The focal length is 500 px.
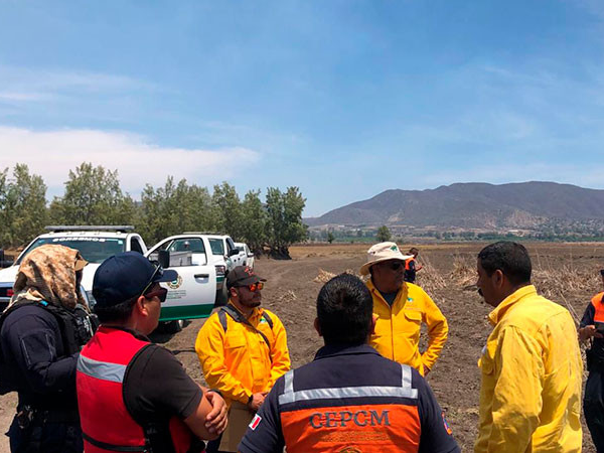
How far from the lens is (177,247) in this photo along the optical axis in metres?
15.0

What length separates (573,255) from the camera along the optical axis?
4349cm

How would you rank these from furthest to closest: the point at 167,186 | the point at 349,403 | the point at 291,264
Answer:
the point at 167,186, the point at 291,264, the point at 349,403

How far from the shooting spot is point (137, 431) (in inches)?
77.5

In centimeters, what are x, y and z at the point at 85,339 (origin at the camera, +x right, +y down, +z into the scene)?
(-124, 65, 298)

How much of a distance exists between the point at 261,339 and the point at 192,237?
1045 centimetres

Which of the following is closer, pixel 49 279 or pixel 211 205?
pixel 49 279

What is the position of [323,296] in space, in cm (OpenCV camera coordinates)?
(9, 28, 204)

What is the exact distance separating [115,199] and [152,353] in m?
42.9

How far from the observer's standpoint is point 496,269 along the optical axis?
2503 millimetres

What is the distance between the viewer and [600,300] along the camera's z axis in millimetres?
4931

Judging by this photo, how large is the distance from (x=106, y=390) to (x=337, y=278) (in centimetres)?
101

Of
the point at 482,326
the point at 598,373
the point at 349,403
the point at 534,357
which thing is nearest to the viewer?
the point at 349,403

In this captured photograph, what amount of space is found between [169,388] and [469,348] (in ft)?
27.5

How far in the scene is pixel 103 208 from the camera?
4029 cm

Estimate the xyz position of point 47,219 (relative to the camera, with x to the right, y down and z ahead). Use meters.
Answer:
(-18.41, -0.47, 37.78)

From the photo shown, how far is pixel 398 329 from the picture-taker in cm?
373

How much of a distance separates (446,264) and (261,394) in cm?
3179

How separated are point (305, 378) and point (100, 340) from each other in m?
0.86

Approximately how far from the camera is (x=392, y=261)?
3745mm

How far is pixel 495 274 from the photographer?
8.20 feet

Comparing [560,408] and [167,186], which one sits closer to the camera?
[560,408]

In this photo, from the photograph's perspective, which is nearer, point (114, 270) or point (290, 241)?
point (114, 270)
